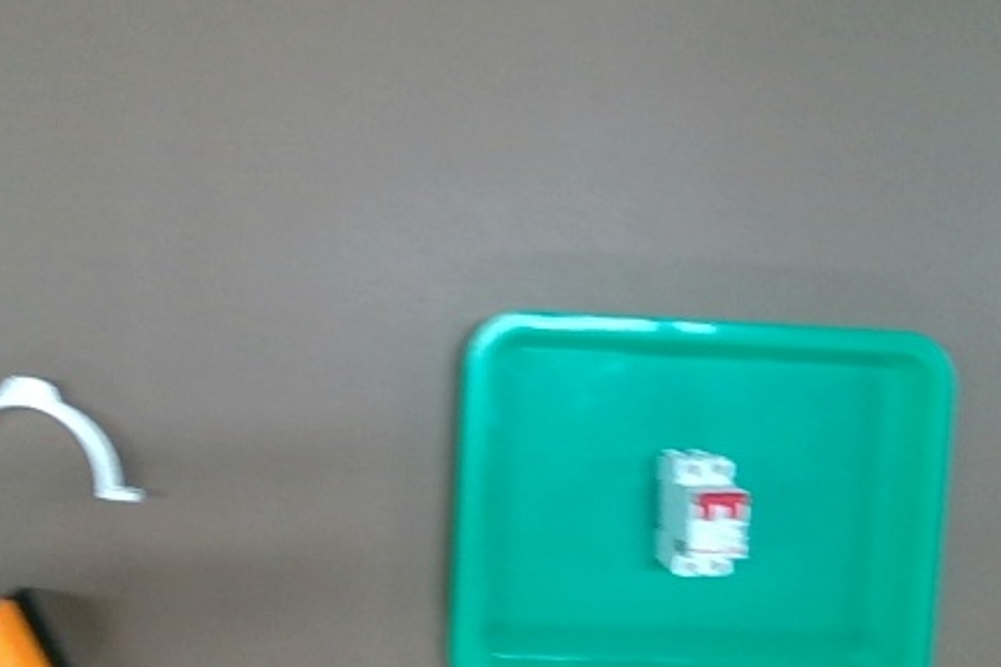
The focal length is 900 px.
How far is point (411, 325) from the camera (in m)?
0.60
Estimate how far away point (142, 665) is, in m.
0.61
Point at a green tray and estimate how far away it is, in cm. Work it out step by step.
Position in the image: (552, 545)
Endpoints: (451, 506), (944, 529)
Span in the image = sqrt((944 - 451)^2 + (529 - 506)^2) = 494 px
Real span ≈ 33.9 cm
Depth = focal length * real span / span in the image = 900 * 33.9 / 494 = 61.8 cm
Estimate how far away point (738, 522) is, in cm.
55.6
